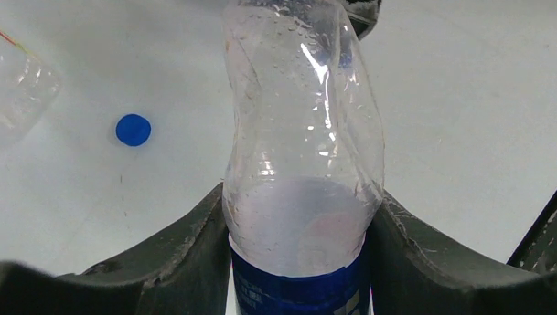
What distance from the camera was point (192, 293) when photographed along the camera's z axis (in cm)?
7.8

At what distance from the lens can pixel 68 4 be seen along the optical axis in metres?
0.459

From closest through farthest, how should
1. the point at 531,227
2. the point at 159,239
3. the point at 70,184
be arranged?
the point at 159,239, the point at 531,227, the point at 70,184

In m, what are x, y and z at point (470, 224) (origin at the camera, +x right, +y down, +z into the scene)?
(0.153, 0.053, 0.303)

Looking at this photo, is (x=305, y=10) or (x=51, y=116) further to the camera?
(x=51, y=116)

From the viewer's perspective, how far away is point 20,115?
1.353 feet

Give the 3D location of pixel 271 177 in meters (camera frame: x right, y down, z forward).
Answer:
(-0.002, 0.005, 0.096)

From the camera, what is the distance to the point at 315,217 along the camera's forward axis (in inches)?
3.82

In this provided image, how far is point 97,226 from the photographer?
37.6 cm

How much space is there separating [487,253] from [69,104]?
41.8 centimetres

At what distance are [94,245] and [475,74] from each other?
375mm

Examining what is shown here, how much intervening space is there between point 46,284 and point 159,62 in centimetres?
39.4

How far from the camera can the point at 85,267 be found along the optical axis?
0.368 m

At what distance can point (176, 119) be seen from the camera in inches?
15.21

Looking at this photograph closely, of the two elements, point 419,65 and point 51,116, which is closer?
point 419,65

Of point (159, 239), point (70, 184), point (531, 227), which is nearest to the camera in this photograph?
point (159, 239)

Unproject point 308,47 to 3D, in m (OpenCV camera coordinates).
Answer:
(0.008, -0.027, 0.096)

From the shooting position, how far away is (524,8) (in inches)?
13.23

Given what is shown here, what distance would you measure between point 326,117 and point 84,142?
0.368 metres

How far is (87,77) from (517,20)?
0.428 m

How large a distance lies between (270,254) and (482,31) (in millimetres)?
335

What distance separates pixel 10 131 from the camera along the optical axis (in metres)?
0.427

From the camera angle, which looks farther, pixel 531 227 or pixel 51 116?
pixel 51 116
